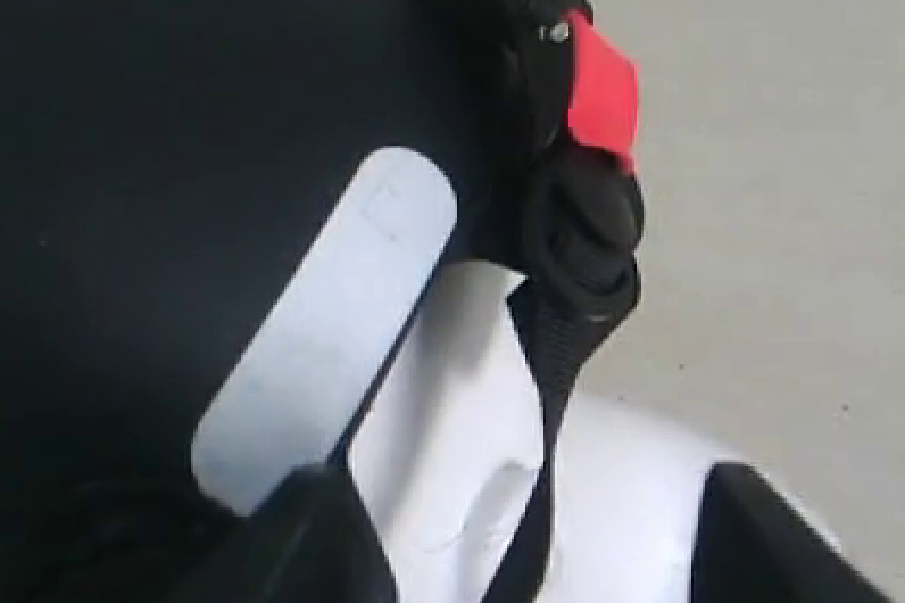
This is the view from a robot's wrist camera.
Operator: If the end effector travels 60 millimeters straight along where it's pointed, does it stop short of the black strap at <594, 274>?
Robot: Yes.
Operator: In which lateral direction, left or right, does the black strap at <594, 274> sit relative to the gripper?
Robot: Right.
